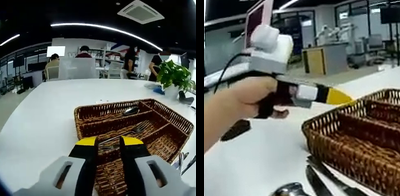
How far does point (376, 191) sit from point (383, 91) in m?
0.303

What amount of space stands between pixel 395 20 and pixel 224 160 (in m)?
3.930

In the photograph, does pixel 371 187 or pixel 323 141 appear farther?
pixel 323 141

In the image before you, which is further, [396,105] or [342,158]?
[396,105]

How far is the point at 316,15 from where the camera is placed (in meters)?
6.264

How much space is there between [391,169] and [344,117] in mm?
200

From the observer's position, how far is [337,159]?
0.987 ft

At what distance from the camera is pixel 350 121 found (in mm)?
386

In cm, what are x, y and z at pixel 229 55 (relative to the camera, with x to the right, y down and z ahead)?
(-219.5, -117.5, 576.3)

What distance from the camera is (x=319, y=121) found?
408mm

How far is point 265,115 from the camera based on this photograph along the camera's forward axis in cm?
37.2

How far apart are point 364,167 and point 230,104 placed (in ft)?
0.711

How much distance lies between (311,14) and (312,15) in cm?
5.1

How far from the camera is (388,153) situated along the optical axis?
11.94 inches

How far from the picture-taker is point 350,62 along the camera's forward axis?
5.322 m

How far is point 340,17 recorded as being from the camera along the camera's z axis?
6.079 metres

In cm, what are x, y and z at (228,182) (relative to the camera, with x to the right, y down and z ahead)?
(-15.0, 14.1, 35.2)

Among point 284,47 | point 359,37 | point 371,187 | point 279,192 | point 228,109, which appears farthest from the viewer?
point 359,37

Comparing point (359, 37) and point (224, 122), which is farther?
point (359, 37)

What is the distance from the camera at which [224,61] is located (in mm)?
5721

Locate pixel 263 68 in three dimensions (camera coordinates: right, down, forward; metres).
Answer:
(-0.065, -0.045, 0.337)

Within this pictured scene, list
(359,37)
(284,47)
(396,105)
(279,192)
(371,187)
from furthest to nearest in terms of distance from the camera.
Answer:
(359,37), (396,105), (284,47), (279,192), (371,187)
